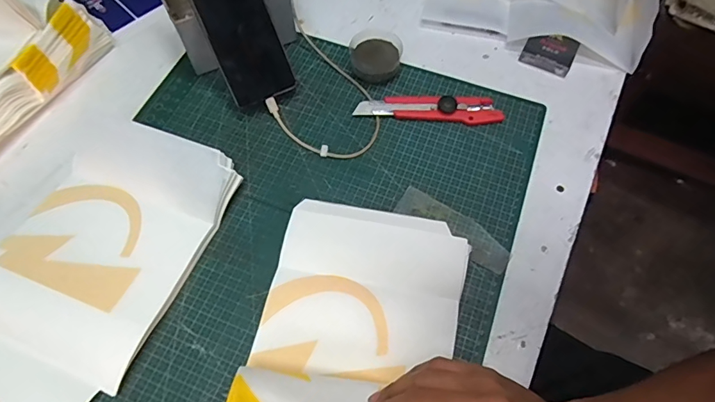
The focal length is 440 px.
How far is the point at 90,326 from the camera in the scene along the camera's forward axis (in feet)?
1.29

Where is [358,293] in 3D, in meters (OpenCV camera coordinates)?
(0.001, 0.086, 0.409)

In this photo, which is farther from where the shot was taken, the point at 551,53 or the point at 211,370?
the point at 551,53

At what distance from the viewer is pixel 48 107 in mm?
528

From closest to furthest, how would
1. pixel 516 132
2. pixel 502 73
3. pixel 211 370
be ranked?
pixel 211 370
pixel 516 132
pixel 502 73

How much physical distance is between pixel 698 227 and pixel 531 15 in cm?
96.9

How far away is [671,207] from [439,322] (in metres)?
1.14

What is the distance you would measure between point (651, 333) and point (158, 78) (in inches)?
46.44

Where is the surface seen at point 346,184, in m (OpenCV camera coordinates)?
(-0.012, -0.018, 0.478)

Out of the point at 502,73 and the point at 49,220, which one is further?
the point at 502,73

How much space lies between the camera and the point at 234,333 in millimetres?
407

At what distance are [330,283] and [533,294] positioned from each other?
0.646 feet

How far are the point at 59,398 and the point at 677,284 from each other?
1307 millimetres

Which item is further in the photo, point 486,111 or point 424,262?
point 486,111

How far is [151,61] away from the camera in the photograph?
0.56 meters

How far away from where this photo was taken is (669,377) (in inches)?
12.72

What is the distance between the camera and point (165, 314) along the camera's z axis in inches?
16.25

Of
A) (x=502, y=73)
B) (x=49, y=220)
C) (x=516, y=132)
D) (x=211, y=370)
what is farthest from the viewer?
(x=502, y=73)

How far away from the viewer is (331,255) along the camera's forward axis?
425 mm

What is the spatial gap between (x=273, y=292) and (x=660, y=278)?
1.12 metres

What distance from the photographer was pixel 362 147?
497 millimetres

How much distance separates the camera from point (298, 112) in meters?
0.53

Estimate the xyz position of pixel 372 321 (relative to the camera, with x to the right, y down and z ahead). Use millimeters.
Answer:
(14, 109, 398)
